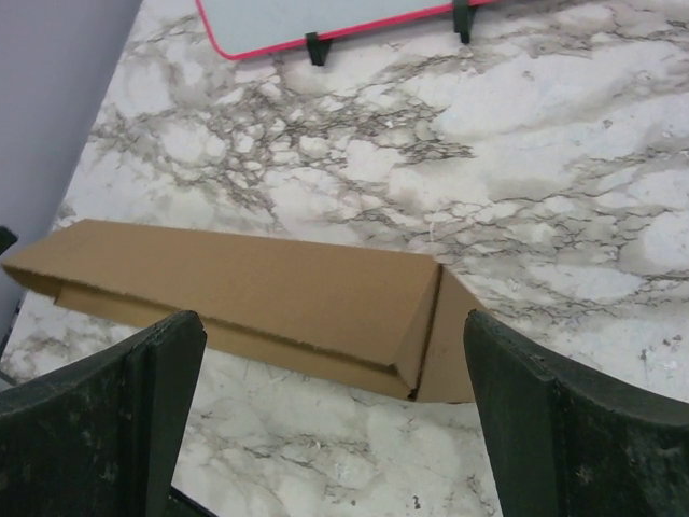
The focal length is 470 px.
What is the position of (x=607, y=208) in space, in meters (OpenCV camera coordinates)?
(0.197, -0.037, 0.346)

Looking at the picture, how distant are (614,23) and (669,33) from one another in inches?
1.64

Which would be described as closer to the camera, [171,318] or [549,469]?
[549,469]

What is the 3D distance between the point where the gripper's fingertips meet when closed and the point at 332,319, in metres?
0.048

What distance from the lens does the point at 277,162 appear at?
497 mm

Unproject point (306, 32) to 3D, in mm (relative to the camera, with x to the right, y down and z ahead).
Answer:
(-39, -233, 482)

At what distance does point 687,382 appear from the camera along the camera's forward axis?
0.299m

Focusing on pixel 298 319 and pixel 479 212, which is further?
pixel 479 212

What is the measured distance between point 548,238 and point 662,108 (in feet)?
0.419

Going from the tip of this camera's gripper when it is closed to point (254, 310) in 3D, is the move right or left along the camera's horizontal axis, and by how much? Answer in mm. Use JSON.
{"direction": "left", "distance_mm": 37}

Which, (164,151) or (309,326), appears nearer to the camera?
(309,326)

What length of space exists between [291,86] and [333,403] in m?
0.337

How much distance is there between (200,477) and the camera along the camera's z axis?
0.444 metres

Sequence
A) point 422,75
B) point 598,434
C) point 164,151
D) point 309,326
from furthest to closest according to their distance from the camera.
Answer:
1. point 164,151
2. point 422,75
3. point 309,326
4. point 598,434

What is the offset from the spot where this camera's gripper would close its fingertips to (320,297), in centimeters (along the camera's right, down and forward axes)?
(-0.7, -0.2, 5.9)

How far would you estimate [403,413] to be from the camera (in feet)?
1.232

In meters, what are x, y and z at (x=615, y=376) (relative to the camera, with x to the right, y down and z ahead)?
(0.187, 0.081, 0.318)

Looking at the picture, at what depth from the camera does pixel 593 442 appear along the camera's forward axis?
69mm

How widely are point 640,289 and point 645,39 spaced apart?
20.1cm

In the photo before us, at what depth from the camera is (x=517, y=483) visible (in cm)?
10.2

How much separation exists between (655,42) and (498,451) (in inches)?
15.22

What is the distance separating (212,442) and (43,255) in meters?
0.242

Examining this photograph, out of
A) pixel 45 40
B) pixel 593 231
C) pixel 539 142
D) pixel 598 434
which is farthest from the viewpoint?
pixel 45 40

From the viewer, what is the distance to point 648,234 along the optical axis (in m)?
0.330

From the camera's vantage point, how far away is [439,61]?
1.444 ft

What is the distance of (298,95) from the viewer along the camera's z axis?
508mm

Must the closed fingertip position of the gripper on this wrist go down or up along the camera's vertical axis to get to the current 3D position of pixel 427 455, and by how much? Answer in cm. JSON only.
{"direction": "down", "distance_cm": 13.2}
